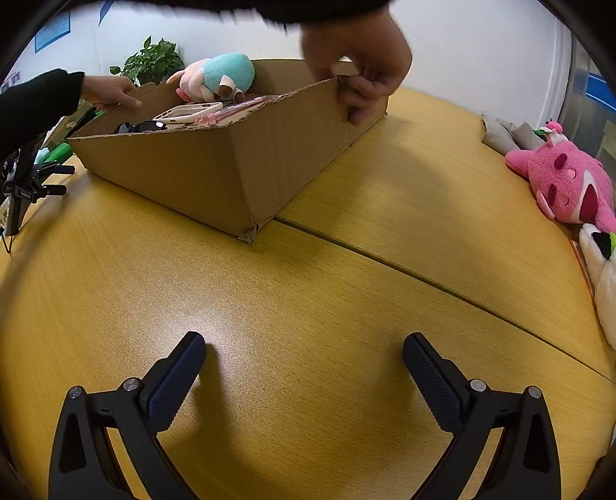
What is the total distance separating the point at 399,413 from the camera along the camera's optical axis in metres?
0.09

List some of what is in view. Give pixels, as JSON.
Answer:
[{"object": "box", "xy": [216, 173]}, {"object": "pink plush toy", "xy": [566, 189]}]

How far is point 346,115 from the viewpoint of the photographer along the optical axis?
18.8cm

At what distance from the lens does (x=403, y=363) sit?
0.10 metres

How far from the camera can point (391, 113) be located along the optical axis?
330 mm

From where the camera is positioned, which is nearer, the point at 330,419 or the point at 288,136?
the point at 330,419

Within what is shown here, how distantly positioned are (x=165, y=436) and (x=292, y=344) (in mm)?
84

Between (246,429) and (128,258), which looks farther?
(128,258)

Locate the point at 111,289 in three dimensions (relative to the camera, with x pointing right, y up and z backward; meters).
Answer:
(-0.137, -0.018, -0.123)

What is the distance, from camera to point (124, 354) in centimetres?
9.8

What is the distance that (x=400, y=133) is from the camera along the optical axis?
0.888 ft

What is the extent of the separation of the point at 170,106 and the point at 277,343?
1.721 feet

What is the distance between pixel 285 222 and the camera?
159 millimetres

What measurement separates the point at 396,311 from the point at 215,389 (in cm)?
10.0

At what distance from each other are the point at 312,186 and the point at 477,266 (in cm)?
14.1

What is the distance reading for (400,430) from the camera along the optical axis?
0.08 metres

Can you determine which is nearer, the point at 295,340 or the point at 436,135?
the point at 295,340

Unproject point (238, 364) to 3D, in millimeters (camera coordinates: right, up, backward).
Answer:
(-32, -48, -102)
